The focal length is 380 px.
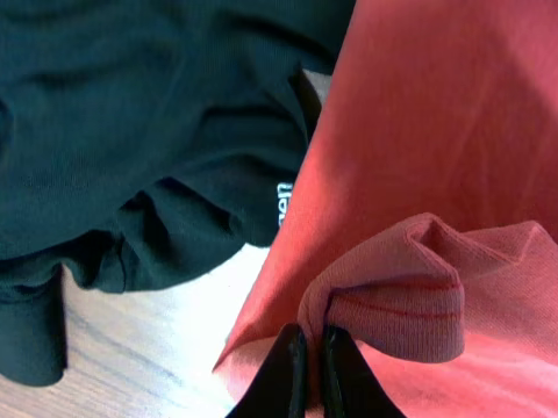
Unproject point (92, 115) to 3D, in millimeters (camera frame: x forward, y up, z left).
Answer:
(165, 39, 78)

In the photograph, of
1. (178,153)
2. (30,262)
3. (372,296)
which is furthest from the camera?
(30,262)

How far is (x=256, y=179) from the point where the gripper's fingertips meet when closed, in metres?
0.084

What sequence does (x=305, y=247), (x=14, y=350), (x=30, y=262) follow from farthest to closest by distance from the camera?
(x=14, y=350) > (x=30, y=262) > (x=305, y=247)

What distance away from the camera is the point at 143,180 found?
6.63 inches

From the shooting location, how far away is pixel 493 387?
17.8 centimetres

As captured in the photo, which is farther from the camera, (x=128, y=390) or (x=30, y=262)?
(x=128, y=390)

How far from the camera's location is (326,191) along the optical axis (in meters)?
0.144

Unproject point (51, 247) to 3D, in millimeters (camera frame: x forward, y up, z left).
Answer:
(184, -18, 105)

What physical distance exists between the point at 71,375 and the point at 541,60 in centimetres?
30.3

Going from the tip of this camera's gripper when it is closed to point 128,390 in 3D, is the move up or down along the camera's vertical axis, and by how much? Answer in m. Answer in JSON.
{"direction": "down", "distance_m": 0.078}

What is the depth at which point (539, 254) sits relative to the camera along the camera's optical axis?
0.130 metres

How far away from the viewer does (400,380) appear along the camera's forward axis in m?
0.178

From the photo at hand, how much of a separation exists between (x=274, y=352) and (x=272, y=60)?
11.7 cm

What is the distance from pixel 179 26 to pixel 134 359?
0.185 m

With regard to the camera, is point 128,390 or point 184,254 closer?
point 184,254

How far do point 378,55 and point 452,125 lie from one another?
4.5 centimetres

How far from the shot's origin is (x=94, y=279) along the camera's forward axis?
7.55 inches

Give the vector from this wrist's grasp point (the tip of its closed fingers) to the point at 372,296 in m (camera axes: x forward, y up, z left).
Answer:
(0.002, 0.011, -0.016)

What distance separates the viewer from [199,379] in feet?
0.745

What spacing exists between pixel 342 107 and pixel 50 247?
0.148 meters

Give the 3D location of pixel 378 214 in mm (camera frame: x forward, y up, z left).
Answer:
(151, -2, -41)

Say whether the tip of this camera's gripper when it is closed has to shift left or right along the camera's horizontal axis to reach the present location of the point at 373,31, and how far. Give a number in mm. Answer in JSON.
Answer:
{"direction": "right", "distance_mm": 28}

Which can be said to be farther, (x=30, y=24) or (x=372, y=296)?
(x=30, y=24)

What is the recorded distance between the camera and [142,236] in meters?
0.184

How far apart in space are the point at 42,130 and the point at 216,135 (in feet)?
0.242

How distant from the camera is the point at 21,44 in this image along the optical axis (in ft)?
0.533
